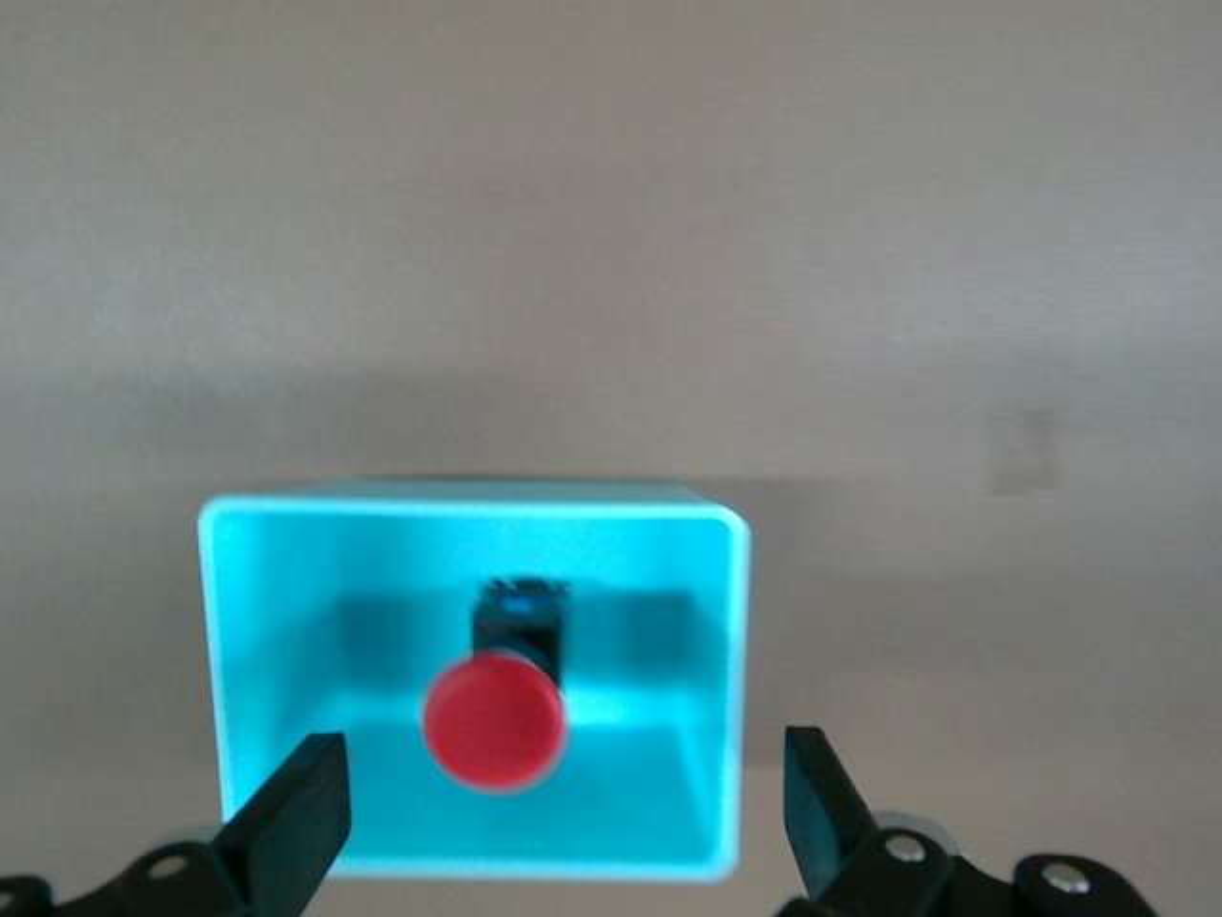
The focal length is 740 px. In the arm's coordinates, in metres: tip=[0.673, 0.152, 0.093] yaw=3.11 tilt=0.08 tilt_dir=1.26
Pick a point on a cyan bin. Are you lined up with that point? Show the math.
Cyan bin: at (249, 631)
Where the gripper would land: (594, 592)
Gap right in the picture ~ -0.095 m
Gap up in the picture ~ 0.010 m (measured in the arm's xy plane; from this camera angle, the point appears below the landing spot)
Picture right, in the arm's axes = (cos(yaw), sin(yaw)) = (cos(3.11), sin(3.11)) = (-1.000, 0.032)
Picture up, in the arm's axes = (-sin(yaw), cos(yaw)) = (-0.032, -1.000)
Move = gap right * picture right + gap up * picture up = -0.095 * (-1.000, 0.032) + 0.010 * (-0.032, -1.000) = (0.095, -0.013) m
Target = tip + move = (0.673, 0.152) + (0.095, -0.013) = (0.768, 0.139) m
Distance to move = sqrt(0.095**2 + (-0.013)**2) = 0.096 m
Lined up (within 0.02 m)? 0.096 >= 0.02, so no
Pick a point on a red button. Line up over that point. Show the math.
Red button: at (495, 719)
Where the gripper would land: (594, 592)
Gap right in the picture ~ -0.022 m
Gap up in the picture ~ -0.007 m
Picture right, in the arm's axes = (cos(yaw), sin(yaw)) = (cos(3.11), sin(3.11)) = (-1.000, 0.032)
Picture up, in the arm's axes = (-sin(yaw), cos(yaw)) = (-0.032, -1.000)
Move = gap right * picture right + gap up * picture up = -0.022 * (-1.000, 0.032) + (-0.007) * (-0.032, -1.000) = (0.022, 0.006) m
Target = tip + move = (0.673, 0.152) + (0.022, 0.006) = (0.695, 0.158) m
Distance to move = sqrt(0.022**2 + 0.006**2) = 0.023 m
Lined up before moving (within 0.02 m)? 0.023 >= 0.02, so no
